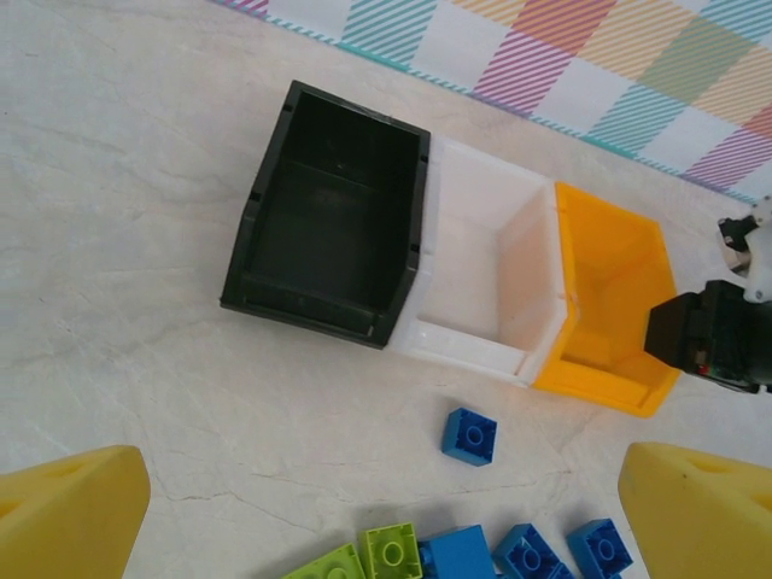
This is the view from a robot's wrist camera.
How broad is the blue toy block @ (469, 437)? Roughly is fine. 37 millimeters
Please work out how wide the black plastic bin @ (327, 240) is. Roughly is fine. 117 millimeters
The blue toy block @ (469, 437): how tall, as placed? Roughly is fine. 23 millimeters
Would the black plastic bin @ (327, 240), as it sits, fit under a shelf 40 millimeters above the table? no
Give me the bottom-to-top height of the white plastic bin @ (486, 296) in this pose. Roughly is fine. 80 millimeters
